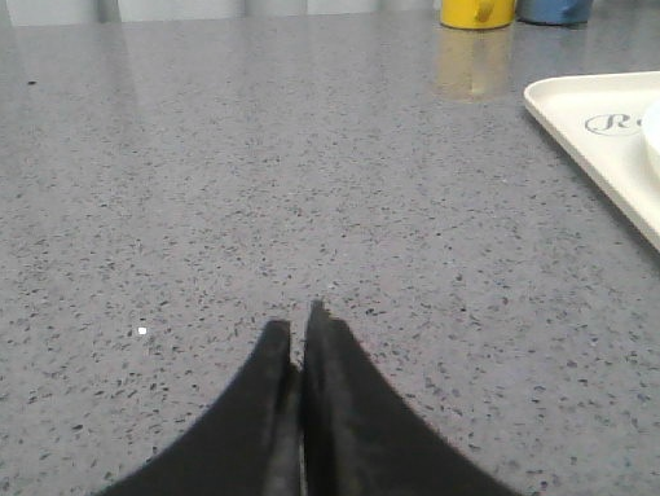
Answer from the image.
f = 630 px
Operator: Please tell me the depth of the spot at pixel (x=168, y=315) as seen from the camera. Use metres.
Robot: 0.231 m
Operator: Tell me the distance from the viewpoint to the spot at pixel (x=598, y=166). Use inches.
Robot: 11.8 in
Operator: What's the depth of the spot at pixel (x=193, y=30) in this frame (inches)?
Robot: 24.6 in
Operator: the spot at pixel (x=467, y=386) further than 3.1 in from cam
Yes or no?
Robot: yes
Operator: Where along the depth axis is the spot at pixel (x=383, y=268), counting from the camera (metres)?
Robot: 0.253 m
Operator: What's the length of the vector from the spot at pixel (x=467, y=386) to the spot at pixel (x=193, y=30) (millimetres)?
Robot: 531 mm
